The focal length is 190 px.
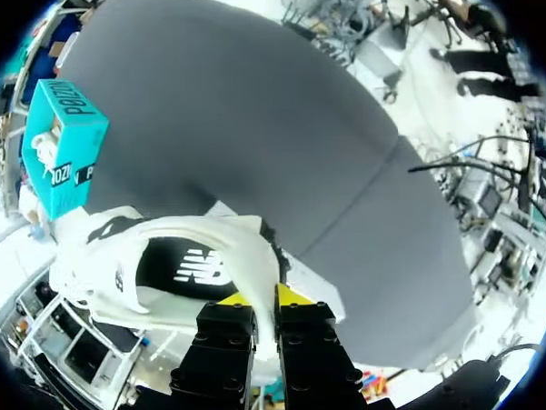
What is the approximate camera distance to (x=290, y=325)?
0.070 metres

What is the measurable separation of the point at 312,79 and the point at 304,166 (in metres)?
0.181

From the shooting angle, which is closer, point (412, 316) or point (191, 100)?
point (191, 100)

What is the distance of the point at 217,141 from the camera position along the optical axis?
35.2 centimetres

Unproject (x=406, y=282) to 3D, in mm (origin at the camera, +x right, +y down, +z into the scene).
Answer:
(425, 239, 464)

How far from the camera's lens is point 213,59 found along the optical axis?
0.297 meters

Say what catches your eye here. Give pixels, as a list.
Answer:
- shoe (173, 262)

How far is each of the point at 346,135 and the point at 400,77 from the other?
47.27 inches

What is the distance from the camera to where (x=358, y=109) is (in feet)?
1.082

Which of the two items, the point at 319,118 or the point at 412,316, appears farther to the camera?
the point at 412,316

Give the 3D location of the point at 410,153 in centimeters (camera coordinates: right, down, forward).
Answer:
(31.9, -12.3, 35.2)

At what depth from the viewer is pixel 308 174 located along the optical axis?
37.1 centimetres

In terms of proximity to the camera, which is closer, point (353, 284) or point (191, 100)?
point (191, 100)

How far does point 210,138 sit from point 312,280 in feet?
1.217

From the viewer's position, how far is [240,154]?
1.181 ft

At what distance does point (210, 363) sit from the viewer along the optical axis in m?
0.049

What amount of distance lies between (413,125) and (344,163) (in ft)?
3.878

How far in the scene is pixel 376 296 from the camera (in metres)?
0.475
